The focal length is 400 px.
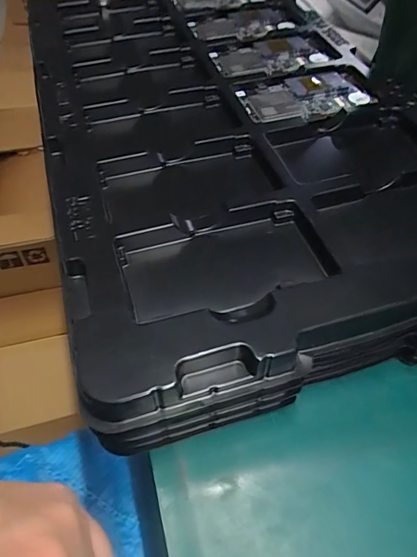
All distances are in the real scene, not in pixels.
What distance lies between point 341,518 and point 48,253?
2.529ft

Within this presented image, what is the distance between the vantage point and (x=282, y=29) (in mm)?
475

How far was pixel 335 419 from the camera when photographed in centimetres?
25.9

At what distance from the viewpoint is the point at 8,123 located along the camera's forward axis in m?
1.02

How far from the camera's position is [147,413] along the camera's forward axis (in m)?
0.21

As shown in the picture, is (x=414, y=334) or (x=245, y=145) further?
(x=245, y=145)

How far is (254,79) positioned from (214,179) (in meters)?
0.14

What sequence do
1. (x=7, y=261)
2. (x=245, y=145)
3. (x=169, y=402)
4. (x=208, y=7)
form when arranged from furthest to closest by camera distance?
(x=7, y=261) → (x=208, y=7) → (x=245, y=145) → (x=169, y=402)

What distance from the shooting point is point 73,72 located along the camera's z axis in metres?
0.41

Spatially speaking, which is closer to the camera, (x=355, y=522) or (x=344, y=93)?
(x=355, y=522)

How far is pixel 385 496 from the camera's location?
23.1 cm

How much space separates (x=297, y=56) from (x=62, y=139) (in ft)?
0.89

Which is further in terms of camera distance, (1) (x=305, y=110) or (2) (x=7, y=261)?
(2) (x=7, y=261)

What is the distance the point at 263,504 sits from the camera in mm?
228

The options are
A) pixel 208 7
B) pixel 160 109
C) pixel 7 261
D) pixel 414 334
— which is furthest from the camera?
pixel 7 261

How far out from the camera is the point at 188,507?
0.23m

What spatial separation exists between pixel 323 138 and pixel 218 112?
0.347 feet

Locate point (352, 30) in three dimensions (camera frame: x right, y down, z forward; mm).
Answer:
(195, -335, 547)

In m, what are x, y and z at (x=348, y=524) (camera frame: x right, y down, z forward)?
(0.077, 0.135, 0.223)

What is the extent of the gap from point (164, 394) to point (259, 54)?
0.40 meters

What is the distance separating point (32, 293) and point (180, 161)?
2.307 feet

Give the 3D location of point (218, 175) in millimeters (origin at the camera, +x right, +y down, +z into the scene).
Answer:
(8, -88, 347)

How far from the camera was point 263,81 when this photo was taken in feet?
1.34
